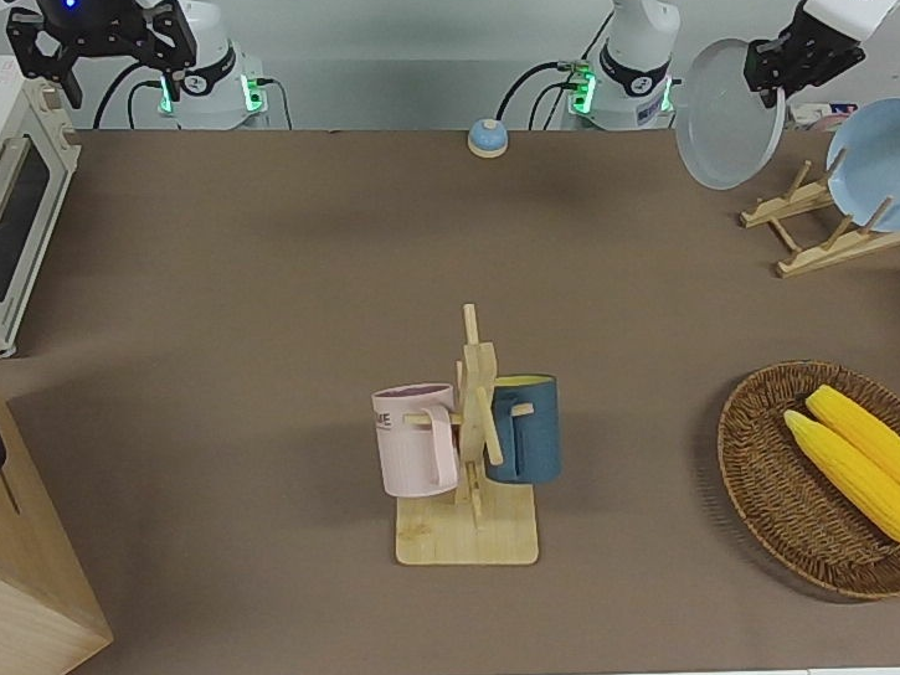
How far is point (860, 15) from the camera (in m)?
0.687
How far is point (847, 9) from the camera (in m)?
0.689
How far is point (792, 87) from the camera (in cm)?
87.1
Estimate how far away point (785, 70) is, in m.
0.838
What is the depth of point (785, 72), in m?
0.836
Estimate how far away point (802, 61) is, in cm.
81.0
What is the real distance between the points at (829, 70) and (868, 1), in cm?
16.6
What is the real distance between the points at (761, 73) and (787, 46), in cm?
4.1
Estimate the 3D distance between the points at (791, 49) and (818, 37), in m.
0.035
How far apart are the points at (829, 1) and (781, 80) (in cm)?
16.0
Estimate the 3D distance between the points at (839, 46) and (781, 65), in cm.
7.7
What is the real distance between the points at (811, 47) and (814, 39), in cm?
3.5
